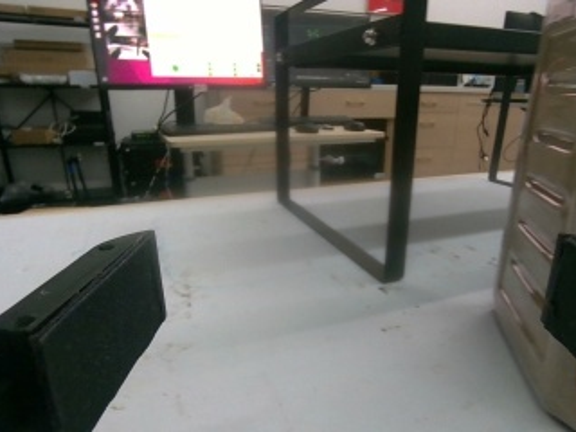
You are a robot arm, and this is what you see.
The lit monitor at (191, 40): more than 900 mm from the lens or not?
yes
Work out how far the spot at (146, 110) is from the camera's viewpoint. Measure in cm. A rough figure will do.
276
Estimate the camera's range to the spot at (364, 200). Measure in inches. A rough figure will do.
17
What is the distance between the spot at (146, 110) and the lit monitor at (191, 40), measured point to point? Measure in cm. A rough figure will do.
149
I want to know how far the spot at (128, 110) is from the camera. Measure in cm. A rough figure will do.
272
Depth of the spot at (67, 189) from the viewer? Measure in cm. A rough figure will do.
253
